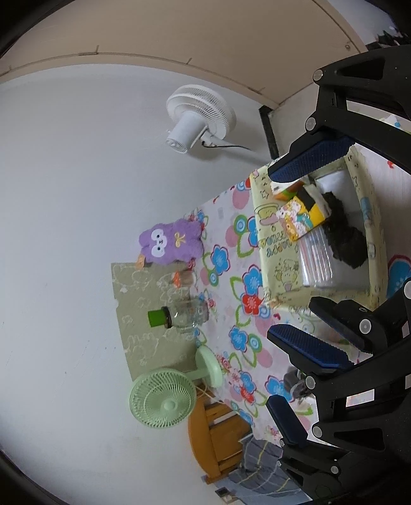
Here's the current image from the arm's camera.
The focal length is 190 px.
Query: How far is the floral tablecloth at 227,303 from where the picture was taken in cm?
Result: 51.4 cm
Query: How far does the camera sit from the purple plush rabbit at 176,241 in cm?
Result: 58.8 cm
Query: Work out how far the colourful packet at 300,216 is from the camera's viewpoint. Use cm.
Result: 23.3 cm
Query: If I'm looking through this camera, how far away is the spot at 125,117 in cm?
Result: 62.7 cm
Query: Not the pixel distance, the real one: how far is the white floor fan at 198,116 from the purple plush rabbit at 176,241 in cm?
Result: 46.8 cm
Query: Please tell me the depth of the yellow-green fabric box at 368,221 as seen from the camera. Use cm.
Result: 13.5 cm
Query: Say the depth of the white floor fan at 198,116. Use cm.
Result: 58.2 cm
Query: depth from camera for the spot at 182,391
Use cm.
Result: 45.6 cm
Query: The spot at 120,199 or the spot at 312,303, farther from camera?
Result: the spot at 120,199
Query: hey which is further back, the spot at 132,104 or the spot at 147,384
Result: the spot at 132,104
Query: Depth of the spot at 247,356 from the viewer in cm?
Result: 45.1 cm
